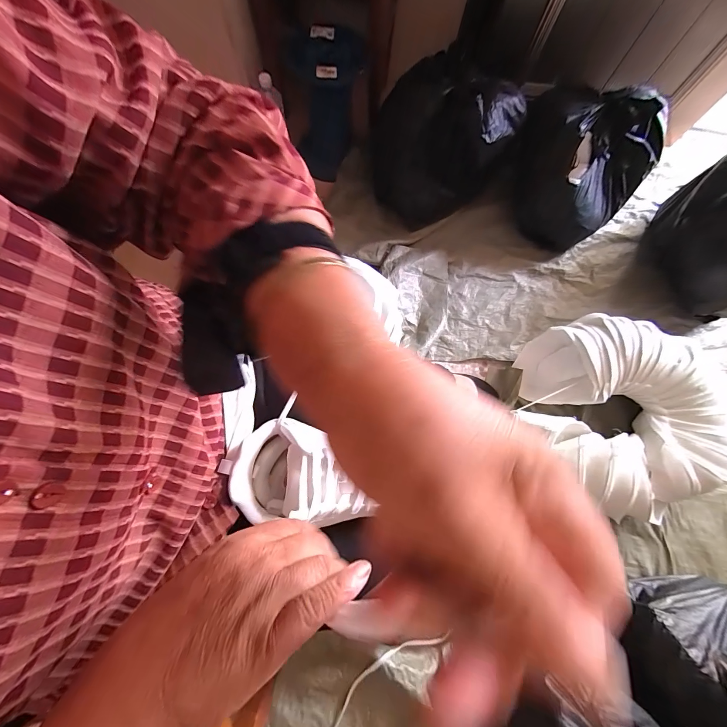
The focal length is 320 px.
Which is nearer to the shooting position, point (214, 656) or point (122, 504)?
point (214, 656)

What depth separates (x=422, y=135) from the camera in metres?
0.829

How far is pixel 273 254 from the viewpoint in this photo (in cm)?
14.8

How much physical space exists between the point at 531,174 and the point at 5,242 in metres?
1.036

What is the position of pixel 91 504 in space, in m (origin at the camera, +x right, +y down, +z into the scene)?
(-0.150, 0.078, 0.176)

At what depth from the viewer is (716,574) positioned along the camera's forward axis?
0.776m

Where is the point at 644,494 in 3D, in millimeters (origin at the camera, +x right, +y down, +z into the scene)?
(599, 280, 682)

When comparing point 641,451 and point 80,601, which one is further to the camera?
point 641,451

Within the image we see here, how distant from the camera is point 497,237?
3.396 feet

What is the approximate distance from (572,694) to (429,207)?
44.09 inches

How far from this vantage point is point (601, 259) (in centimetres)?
100.8

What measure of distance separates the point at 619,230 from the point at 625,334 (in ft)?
1.702

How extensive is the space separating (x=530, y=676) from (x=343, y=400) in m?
0.725

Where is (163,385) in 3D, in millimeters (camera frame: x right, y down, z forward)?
(-148, 17, 237)

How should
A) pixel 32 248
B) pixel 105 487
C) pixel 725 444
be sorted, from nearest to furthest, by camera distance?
pixel 32 248 < pixel 105 487 < pixel 725 444

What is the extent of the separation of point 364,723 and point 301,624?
0.784 metres

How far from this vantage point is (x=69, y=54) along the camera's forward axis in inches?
5.55

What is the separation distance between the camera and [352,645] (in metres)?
0.658

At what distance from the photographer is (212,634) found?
0.160m

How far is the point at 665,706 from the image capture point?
1.996 feet

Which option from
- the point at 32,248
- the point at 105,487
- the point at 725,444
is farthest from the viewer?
the point at 725,444

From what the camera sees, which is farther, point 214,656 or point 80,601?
point 80,601

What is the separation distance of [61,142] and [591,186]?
108.0cm
